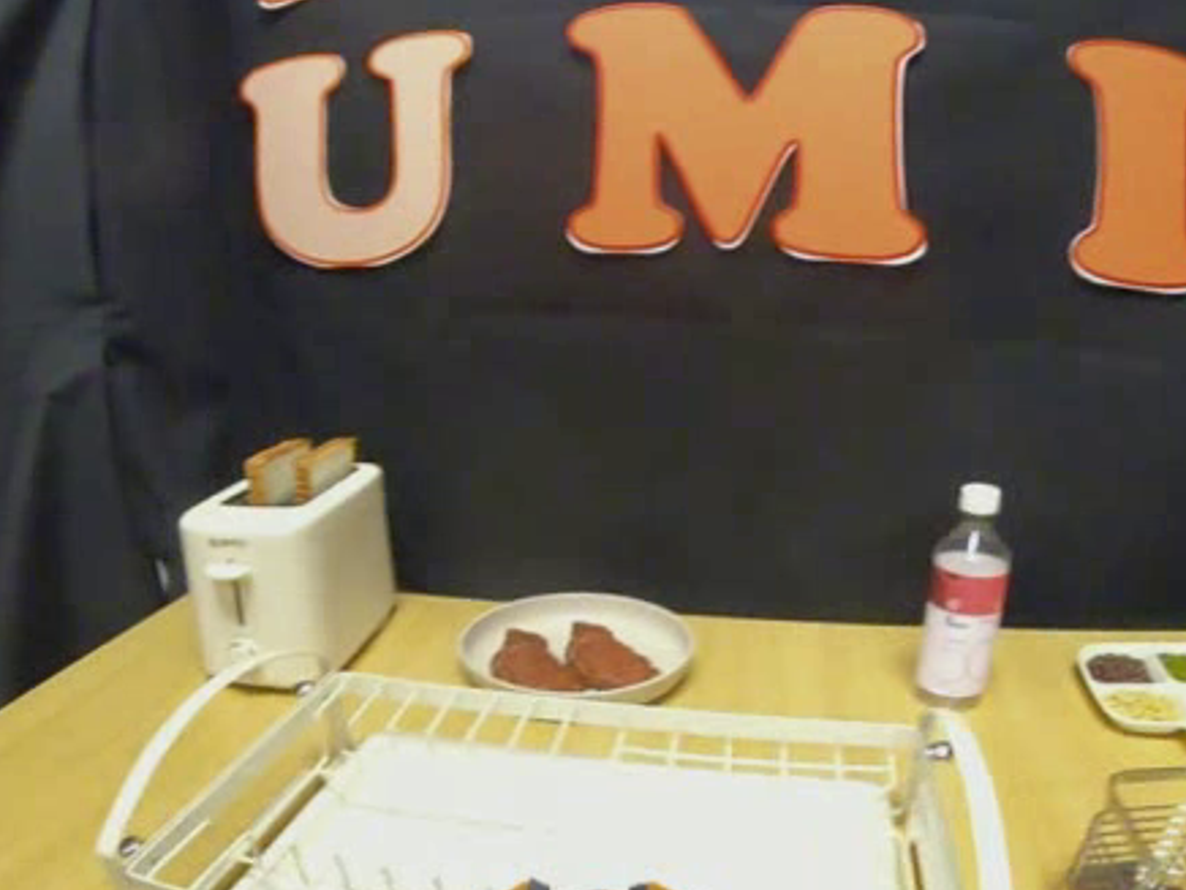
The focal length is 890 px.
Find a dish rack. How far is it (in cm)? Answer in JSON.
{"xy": [417, 796], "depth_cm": 52.0}
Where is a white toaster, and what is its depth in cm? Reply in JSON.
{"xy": [286, 564], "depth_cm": 62.7}
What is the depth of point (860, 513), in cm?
84.9
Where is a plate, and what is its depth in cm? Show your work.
Pixel: (550, 611)
Edge pixels: (458, 647), (695, 647)
Apparent span = 695 - 458 = 237 px
Actual span ≈ 19.9 cm
Depth = focal length * actual span / apparent span = 890 * 19.9 / 237 = 74.7 cm
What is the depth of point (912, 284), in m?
0.77
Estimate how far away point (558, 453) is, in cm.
90.8
